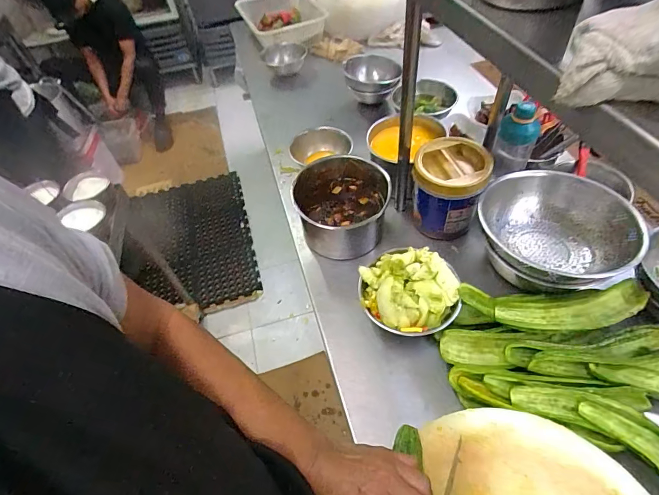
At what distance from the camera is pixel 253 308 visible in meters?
1.835

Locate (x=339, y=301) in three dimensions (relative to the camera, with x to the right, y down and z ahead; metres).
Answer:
(0.019, 0.108, 0.759)

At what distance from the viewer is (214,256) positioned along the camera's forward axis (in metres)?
2.118

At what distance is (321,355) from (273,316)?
12.42 inches

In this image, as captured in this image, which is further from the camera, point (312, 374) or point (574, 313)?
point (312, 374)

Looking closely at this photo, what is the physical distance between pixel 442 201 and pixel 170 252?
6.075 ft

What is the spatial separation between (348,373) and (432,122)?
2.172ft

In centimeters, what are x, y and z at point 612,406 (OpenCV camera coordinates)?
(39.6, 22.3, 53.0)

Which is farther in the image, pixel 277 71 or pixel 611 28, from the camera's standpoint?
pixel 277 71

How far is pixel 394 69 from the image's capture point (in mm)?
1087

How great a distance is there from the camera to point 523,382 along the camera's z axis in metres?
0.553

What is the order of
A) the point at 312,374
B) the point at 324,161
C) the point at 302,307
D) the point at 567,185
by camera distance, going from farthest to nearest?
1. the point at 302,307
2. the point at 312,374
3. the point at 324,161
4. the point at 567,185

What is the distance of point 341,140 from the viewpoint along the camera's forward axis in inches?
38.99

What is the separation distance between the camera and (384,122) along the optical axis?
0.908m

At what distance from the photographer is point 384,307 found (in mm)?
628

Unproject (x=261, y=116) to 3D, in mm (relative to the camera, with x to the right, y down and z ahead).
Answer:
(-266, -511, 1483)

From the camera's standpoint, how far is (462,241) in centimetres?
77.5

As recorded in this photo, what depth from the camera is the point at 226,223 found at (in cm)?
230.2

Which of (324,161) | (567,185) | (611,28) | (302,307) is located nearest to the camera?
(611,28)

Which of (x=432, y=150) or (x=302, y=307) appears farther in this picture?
(x=302, y=307)

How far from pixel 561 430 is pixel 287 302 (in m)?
1.445

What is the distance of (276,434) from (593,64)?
45.6 cm

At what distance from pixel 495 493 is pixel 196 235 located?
211.3 cm
